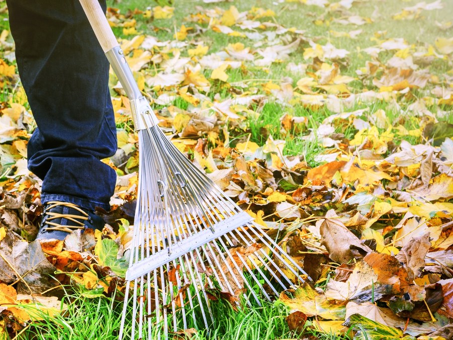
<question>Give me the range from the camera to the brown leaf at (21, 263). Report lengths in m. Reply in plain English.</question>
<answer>Seen from the camera, the brown leaf at (21, 263) lies at a depth of 1.26m.</answer>
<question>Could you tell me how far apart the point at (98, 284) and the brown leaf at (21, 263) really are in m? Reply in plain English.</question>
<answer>The Euclidean distance from the point at (98, 284) to the brown leaf at (21, 263) measures 0.15m.</answer>
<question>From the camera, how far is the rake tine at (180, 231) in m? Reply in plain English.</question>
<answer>The camera's distance to the rake tine at (180, 231) comes out to 1.42m.</answer>
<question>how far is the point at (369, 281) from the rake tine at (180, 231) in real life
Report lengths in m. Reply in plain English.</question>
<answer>Taking depth into account, the rake tine at (180, 231) and the point at (369, 281) are 0.41m apart.</answer>
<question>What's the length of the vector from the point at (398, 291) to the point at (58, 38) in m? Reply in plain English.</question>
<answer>The 3D distance between the point at (398, 291) and the point at (58, 38) comes to 0.86m.</answer>
